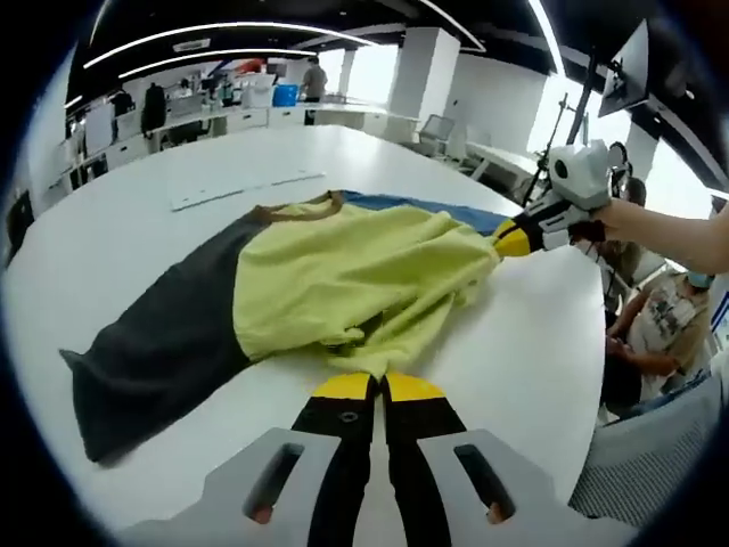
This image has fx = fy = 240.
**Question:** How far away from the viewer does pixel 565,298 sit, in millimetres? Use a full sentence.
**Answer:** The camera sees pixel 565,298 at a depth of 285 millimetres.

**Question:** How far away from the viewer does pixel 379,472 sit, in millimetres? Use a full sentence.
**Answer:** The camera sees pixel 379,472 at a depth of 110 millimetres.

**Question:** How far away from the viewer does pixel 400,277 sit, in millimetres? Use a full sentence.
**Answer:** The camera sees pixel 400,277 at a depth of 199 millimetres.

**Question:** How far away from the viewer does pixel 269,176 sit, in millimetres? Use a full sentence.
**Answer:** The camera sees pixel 269,176 at a depth of 400 millimetres.

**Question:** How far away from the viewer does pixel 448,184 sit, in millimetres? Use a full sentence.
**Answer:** The camera sees pixel 448,184 at a depth of 538 millimetres.

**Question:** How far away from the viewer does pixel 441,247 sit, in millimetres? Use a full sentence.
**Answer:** The camera sees pixel 441,247 at a depth of 206 millimetres.

